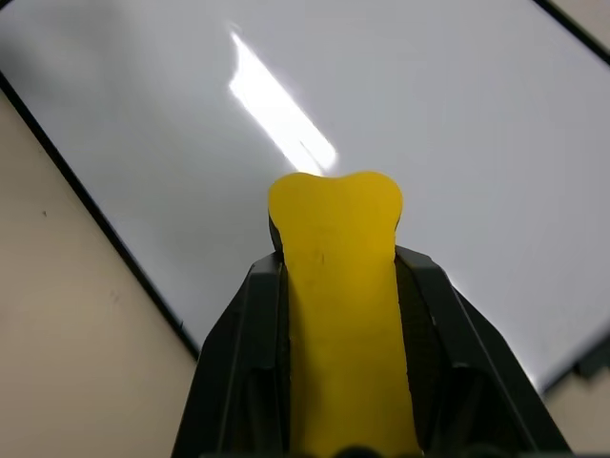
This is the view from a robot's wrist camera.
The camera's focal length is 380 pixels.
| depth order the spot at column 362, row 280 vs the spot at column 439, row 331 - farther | the spot at column 362, row 280 |
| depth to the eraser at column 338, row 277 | 86 mm |
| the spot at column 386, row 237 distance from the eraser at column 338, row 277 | 16 mm |
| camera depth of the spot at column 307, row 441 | 74 mm |
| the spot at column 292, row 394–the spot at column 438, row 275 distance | 39 mm |
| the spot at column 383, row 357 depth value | 78 mm |
